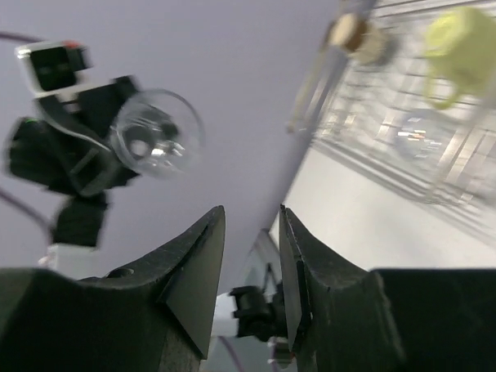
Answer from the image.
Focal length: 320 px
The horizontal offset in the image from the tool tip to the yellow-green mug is 8.8 inches to the right.
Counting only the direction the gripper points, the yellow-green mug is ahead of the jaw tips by 9.8 inches.
